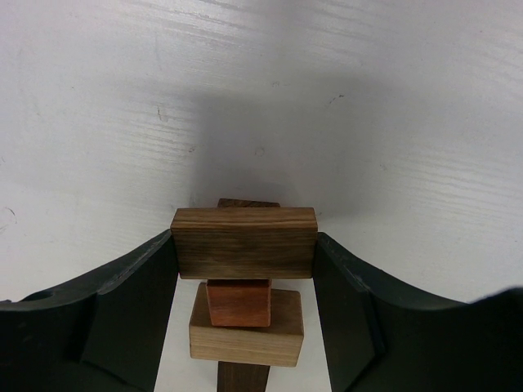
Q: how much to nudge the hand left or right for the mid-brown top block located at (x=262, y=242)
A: Seen from the wrist camera, the mid-brown top block located at (x=262, y=242) is offset from the fingertips by 7 millimetres to the right.
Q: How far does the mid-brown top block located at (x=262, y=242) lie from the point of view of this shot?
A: Measured from the camera, the mid-brown top block located at (x=262, y=242) is 129 millimetres away.
